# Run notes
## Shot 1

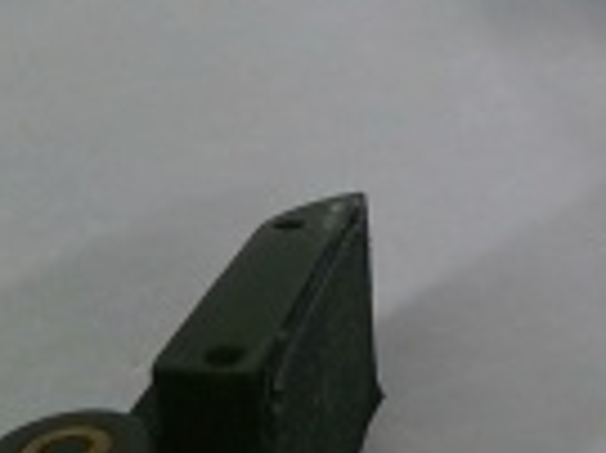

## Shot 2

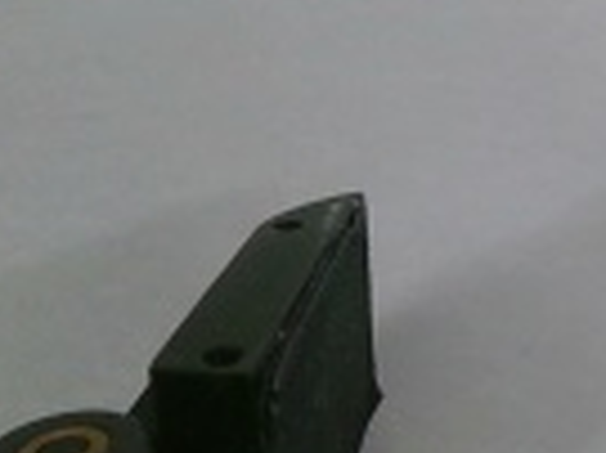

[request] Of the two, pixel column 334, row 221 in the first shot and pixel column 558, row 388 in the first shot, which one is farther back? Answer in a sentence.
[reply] My answer is pixel column 558, row 388 in the first shot.
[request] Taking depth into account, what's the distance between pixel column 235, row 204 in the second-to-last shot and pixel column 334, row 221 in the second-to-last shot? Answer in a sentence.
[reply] That's roughly 43 millimetres.
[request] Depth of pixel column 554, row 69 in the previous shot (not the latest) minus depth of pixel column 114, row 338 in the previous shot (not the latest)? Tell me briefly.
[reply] By about 21 millimetres.
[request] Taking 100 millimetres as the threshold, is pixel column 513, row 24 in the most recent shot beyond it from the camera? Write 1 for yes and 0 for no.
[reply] 1
